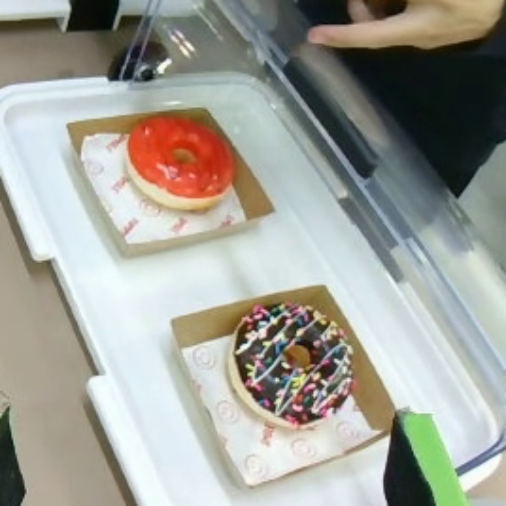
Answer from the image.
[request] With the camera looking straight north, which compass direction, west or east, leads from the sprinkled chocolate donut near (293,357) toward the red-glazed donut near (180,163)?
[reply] West.
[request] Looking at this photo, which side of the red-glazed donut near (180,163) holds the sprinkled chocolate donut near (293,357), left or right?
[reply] Right.
